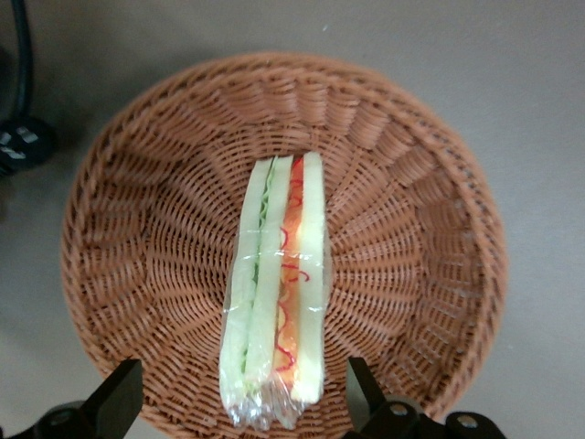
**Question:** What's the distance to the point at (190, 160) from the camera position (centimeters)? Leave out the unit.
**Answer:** 25.4

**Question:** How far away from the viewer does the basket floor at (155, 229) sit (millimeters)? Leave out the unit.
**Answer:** 264

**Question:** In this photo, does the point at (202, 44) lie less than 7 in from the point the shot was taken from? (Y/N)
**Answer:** N.

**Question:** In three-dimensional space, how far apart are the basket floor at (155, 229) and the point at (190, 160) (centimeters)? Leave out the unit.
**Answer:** 5.8

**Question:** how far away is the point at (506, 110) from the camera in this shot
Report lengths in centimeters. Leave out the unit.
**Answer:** 24.4

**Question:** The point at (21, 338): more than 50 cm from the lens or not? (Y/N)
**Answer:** N.

